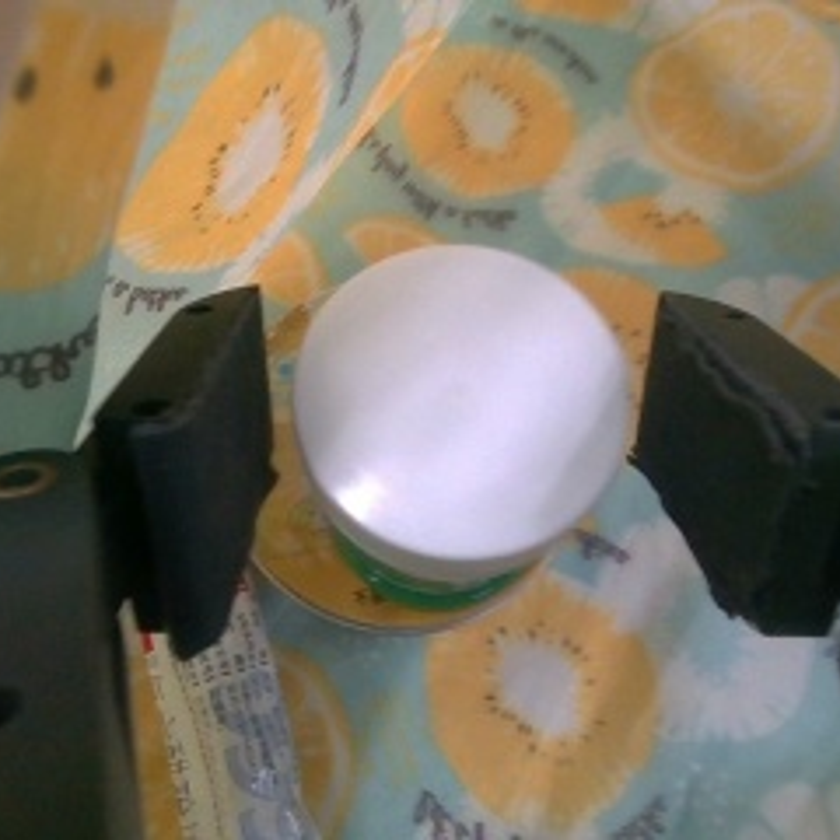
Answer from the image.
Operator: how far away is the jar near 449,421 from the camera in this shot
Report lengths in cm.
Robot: Approx. 8.1 cm
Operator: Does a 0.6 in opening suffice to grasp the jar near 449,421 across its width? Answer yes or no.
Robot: No
